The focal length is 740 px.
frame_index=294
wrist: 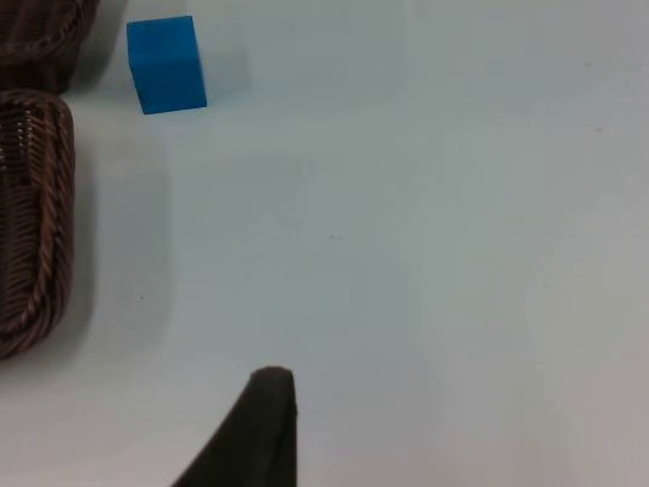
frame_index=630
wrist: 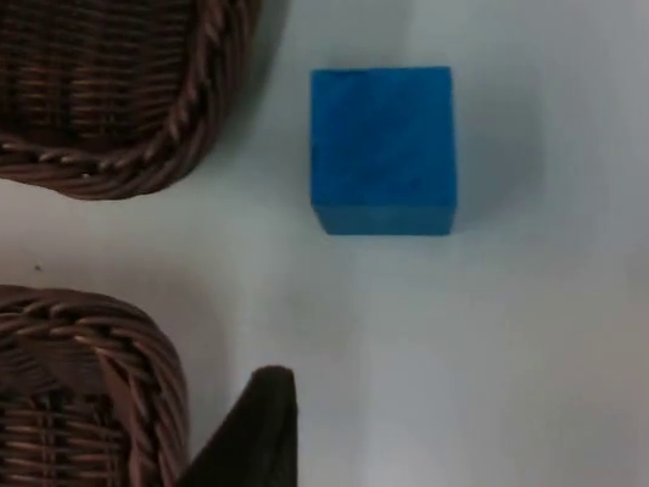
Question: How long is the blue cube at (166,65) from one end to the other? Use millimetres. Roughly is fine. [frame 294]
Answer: That's around 69 millimetres.

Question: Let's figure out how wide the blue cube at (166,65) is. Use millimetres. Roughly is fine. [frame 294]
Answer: Approximately 48 millimetres.

